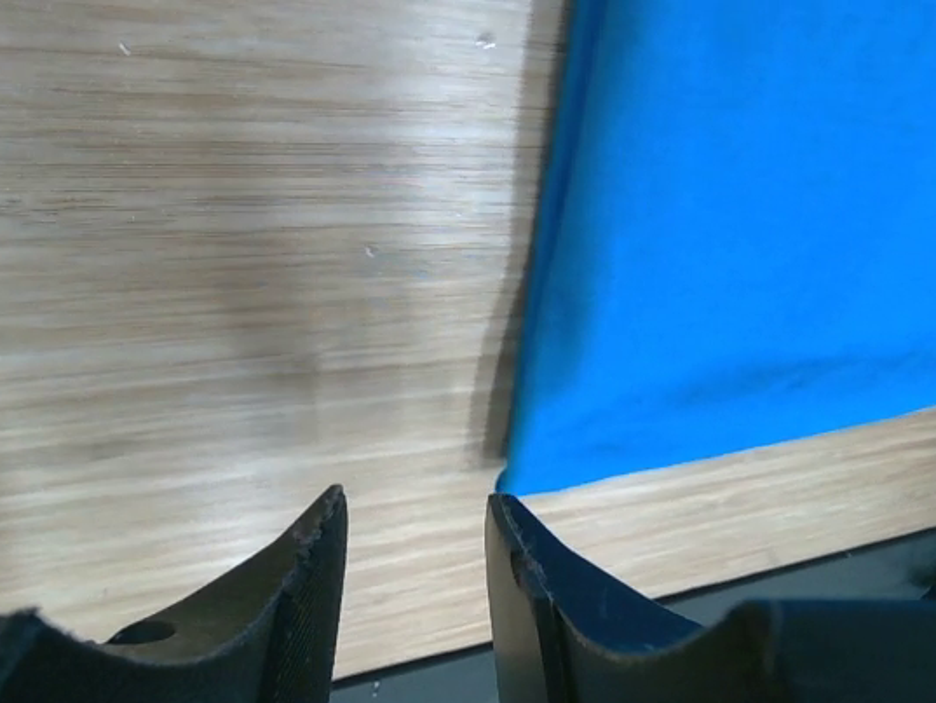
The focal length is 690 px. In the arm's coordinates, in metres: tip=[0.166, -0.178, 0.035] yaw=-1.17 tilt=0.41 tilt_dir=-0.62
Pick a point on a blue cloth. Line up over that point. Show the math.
Blue cloth: pixel (760, 262)
Going straight down, the gripper lands at: (383, 433)
Error right in the image ≈ 0.098 m
Error up in the image ≈ 0.032 m
Image right, in the arm's axes = (cos(yaw), sin(yaw)) = (cos(-1.17), sin(-1.17)) = (0.390, -0.921)
Image up, in the arm's axes = (-sin(yaw), cos(yaw)) = (0.921, 0.390)
Move = error right × image right + error up × image up = 0.098 × (0.390, -0.921) + 0.032 × (0.921, 0.390) = (0.068, -0.078) m
Target = tip + move = (0.166, -0.178) + (0.068, -0.078) = (0.234, -0.256) m
Distance to move = √(0.068² + (-0.078)²) = 0.103 m
Lined up before the move (within 0.02 m)? 0.103 ≥ 0.02, so no
